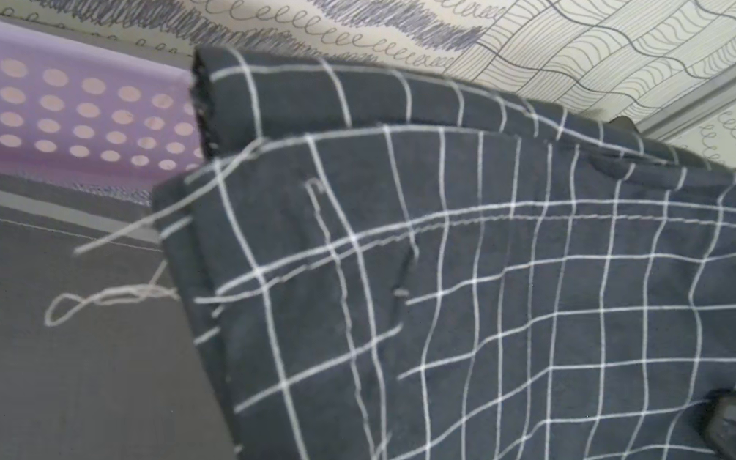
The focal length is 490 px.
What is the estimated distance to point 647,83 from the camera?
577 millimetres

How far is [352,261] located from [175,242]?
0.106 ft

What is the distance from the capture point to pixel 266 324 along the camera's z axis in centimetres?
7.9

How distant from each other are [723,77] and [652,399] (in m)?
0.55

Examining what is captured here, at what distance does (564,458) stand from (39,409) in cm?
20.4

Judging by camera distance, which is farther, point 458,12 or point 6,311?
point 458,12

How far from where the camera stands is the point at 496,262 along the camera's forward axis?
139 millimetres

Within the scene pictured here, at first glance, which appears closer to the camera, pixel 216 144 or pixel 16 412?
pixel 216 144

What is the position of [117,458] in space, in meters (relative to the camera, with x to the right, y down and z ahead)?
(-0.109, 0.093, 0.197)

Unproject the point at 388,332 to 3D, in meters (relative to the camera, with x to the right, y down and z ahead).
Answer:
(0.004, 0.020, 0.101)

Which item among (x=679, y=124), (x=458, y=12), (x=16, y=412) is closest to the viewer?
(x=16, y=412)

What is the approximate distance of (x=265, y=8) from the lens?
0.33 m

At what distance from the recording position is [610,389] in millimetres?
184

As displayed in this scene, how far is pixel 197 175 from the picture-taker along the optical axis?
0.258ft

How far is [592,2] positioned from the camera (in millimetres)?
425

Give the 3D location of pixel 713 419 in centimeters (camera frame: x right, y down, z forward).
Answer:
(13.3, 7.0, 19.5)

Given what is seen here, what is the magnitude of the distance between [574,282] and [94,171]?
0.744ft

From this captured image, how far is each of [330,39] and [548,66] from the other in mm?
226

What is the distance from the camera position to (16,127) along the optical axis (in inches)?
8.27

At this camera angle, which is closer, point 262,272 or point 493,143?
point 262,272

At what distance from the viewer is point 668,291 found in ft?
0.62

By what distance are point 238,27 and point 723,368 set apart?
31.8 cm

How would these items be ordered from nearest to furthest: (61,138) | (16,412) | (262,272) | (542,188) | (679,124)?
(262,272)
(542,188)
(16,412)
(61,138)
(679,124)
